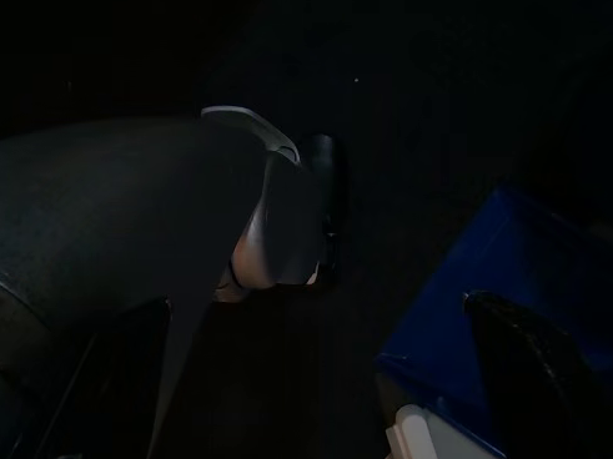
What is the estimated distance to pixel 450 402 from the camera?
53.9cm

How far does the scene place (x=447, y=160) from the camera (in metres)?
0.575

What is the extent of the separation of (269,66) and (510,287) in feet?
1.185

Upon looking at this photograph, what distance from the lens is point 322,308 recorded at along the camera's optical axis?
611 mm

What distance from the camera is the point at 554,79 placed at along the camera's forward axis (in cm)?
54.7

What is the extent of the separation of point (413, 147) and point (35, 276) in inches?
20.67

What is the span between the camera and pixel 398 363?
23.18 inches

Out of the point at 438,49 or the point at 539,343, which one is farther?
the point at 438,49

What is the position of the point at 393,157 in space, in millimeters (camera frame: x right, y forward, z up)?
(98, 581, 81)

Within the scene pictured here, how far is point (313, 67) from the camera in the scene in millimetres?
569

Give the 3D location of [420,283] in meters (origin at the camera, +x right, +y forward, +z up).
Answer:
(0.129, 0.590, -0.062)

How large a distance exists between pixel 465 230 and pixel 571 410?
1.722ft

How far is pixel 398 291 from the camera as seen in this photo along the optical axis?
0.595 metres

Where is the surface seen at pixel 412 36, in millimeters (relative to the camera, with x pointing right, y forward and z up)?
(114, 555, 208)

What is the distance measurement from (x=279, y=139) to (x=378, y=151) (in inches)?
12.41

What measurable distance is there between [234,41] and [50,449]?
562 millimetres

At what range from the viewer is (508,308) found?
3.86 inches

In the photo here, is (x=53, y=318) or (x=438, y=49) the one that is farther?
(x=438, y=49)

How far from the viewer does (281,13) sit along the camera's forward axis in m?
0.558

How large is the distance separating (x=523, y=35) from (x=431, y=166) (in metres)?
0.162

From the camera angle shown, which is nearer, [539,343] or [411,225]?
[539,343]
